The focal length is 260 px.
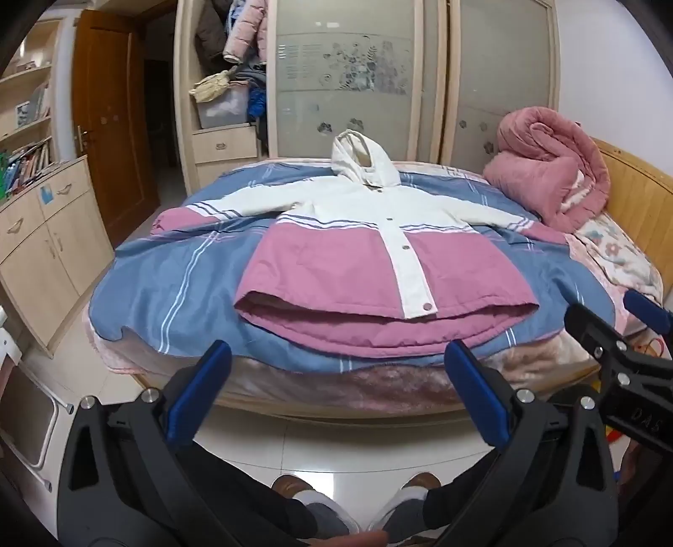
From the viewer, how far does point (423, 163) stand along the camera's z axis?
4.333 ft

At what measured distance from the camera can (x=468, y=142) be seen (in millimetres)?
1257

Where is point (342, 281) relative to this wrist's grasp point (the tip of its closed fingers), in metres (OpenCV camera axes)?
(0.009, -0.011, 0.296)

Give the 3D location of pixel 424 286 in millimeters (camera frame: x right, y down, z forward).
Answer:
(152, 33, 436)

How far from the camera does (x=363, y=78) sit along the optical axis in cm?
108.3

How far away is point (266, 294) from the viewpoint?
37.2 cm

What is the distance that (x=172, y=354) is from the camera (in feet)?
1.13

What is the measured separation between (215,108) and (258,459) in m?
1.70

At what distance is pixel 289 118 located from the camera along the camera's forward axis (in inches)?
47.85

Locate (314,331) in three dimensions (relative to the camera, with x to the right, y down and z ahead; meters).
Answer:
(-0.034, 0.097, 0.382)

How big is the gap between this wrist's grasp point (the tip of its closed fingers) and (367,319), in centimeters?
27.2

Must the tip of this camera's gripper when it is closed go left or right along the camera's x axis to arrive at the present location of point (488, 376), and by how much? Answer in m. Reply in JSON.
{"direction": "right", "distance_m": 0.058}

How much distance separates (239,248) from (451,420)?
787mm

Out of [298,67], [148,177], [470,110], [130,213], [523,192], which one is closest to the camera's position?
[523,192]

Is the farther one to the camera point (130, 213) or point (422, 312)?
point (130, 213)

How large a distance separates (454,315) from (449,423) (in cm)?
51.3

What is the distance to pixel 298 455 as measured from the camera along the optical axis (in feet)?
1.93

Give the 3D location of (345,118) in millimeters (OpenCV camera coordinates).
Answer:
(46, -793, 1222)

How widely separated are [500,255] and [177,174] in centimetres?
349.9

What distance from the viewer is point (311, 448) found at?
0.61 m

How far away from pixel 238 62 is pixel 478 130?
149.7 cm

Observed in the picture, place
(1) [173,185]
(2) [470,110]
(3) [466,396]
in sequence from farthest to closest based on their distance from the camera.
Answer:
(1) [173,185], (2) [470,110], (3) [466,396]

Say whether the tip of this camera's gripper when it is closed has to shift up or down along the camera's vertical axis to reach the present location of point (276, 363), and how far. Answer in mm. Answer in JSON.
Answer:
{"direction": "down", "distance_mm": 112}

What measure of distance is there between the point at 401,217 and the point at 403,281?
287 mm

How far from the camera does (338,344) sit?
1.243ft

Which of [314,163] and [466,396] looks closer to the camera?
[466,396]

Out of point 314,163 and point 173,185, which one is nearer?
point 314,163
